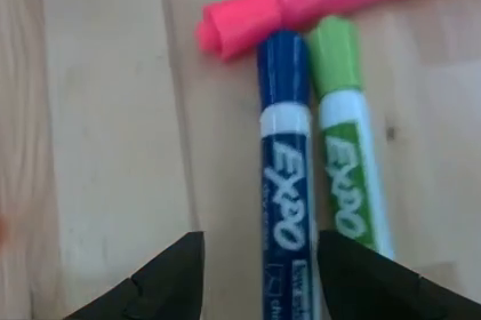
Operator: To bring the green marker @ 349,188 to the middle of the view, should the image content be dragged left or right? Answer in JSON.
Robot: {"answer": "left"}
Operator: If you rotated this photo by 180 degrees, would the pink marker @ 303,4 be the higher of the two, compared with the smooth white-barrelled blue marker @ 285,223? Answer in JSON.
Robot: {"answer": "no"}
